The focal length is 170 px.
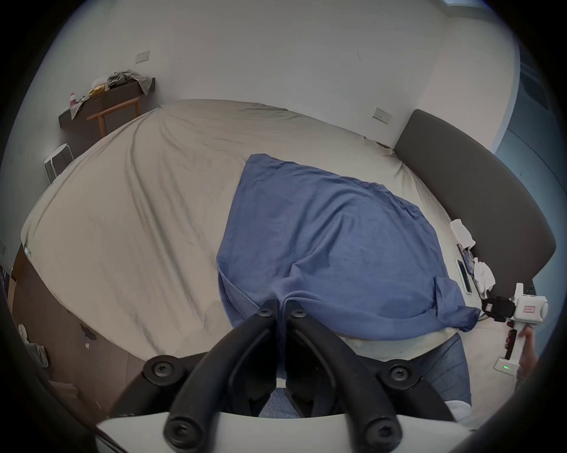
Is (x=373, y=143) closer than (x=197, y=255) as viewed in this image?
No

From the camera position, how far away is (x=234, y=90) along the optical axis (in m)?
0.99

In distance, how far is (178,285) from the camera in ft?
0.68

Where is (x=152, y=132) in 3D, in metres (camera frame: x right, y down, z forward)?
(-0.561, -0.407, 0.494)

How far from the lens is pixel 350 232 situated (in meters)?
0.35

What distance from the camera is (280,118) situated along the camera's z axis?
0.89m

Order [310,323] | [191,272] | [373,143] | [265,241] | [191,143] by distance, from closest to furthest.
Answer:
[310,323], [191,272], [265,241], [191,143], [373,143]

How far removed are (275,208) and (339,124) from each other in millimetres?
1276

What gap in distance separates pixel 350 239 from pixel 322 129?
0.91 m

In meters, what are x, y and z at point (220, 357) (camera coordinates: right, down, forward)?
(-0.025, 0.050, 0.049)

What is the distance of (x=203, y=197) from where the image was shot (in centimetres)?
32.5

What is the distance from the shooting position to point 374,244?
1.112 feet

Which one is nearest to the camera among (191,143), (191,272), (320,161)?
(191,272)

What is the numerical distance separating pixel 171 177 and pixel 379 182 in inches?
28.69

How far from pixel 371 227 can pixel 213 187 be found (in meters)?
0.39

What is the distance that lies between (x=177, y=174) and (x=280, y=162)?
0.29 meters

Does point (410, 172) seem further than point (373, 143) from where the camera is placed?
No

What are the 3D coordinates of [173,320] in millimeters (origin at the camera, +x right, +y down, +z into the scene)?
(-150, 127, 174)

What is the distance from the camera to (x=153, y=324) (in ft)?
0.53

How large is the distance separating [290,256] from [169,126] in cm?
78.0

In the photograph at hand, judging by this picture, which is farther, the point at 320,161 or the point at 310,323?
the point at 320,161

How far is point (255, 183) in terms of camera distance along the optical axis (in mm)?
392

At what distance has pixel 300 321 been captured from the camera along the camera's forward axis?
8.0 centimetres
